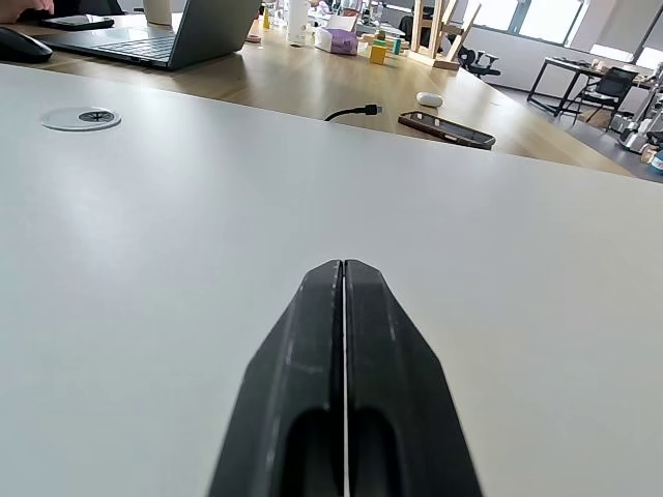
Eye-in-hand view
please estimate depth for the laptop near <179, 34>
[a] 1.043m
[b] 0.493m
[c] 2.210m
[b]
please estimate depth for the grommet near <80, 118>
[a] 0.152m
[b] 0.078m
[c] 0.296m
[c]
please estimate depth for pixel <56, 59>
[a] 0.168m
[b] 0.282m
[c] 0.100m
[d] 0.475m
[d]
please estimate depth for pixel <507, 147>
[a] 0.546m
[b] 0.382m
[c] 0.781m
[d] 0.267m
[a]
